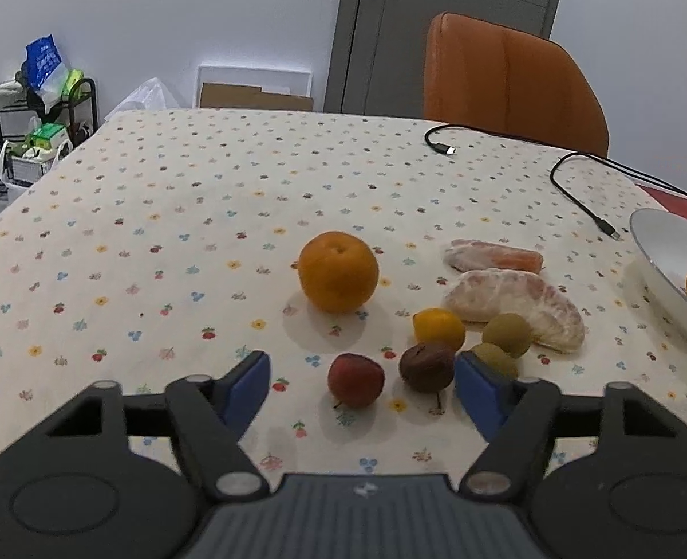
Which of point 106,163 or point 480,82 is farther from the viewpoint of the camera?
point 480,82

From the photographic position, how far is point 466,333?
22.7cm

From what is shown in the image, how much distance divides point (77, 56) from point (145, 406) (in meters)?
1.919

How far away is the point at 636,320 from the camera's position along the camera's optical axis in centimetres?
25.3

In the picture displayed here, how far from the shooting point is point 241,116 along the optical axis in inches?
17.92

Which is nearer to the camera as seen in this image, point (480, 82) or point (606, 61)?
point (480, 82)

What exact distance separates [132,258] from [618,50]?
1526mm

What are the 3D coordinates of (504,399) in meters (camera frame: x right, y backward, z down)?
(0.041, -0.103, 0.032)

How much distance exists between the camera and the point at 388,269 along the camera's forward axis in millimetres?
264

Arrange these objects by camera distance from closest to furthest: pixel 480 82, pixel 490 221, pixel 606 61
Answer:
pixel 490 221 → pixel 480 82 → pixel 606 61

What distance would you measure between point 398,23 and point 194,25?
797 mm

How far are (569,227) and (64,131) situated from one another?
64.37 inches

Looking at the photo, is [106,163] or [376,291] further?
[106,163]

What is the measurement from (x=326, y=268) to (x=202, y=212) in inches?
5.02

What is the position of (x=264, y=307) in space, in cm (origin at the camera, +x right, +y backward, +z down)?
(-4.2, -22.4, 1.5)

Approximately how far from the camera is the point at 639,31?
936 mm

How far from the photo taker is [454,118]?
55.2cm

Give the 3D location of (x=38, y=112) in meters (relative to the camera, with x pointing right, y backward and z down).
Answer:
(-1.278, -1.326, -0.665)

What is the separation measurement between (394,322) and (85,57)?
184.9 centimetres

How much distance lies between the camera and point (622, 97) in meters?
1.077

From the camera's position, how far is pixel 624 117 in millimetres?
1081

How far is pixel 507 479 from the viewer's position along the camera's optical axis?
61 millimetres

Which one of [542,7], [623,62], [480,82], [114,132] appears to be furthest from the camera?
[542,7]
